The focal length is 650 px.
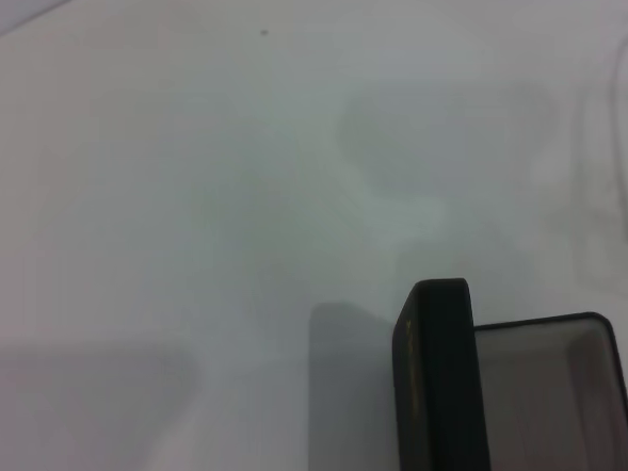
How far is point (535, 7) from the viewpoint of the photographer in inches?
12.54

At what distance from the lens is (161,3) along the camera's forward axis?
0.317 metres

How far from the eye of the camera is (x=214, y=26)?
313mm

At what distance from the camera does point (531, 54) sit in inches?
12.16
